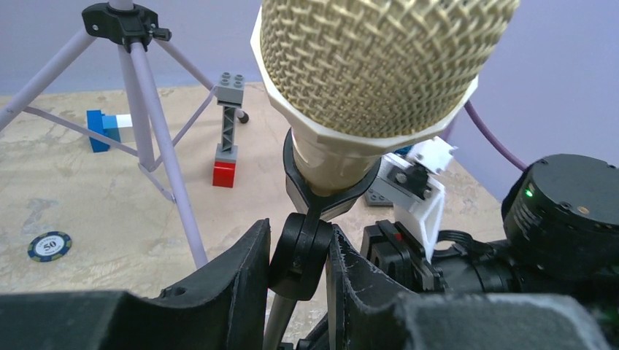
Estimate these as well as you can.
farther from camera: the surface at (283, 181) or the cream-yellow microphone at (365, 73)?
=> the surface at (283, 181)
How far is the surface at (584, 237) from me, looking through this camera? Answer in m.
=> 0.161 meters
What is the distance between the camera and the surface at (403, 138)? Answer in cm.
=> 7.6 centimeters
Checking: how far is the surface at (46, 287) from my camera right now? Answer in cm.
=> 33.9 centimeters
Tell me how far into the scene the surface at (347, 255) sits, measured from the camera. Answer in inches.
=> 4.0 inches
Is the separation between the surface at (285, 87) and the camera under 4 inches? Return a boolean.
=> true
